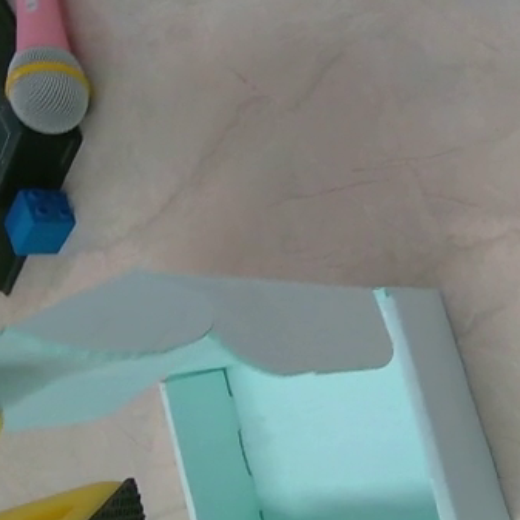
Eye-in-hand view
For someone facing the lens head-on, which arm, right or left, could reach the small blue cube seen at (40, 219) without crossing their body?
right
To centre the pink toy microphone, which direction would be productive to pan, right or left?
left
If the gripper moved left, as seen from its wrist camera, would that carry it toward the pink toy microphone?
yes
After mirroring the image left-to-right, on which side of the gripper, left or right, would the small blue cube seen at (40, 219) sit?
right
